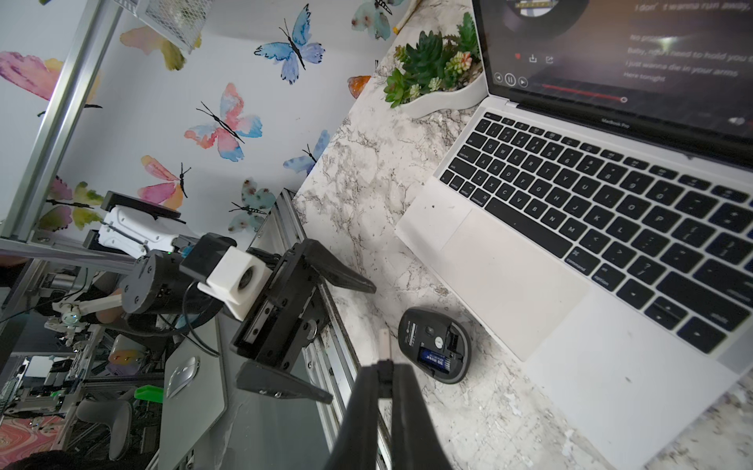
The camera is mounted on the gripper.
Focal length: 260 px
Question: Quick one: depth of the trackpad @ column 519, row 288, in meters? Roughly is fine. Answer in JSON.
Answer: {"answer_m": 0.26}

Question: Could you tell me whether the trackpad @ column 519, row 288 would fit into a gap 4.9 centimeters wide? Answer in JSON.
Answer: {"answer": false}

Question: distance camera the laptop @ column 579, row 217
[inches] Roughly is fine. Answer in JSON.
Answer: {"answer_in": 9}

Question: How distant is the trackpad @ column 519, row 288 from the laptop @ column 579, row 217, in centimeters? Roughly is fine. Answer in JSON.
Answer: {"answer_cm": 8}

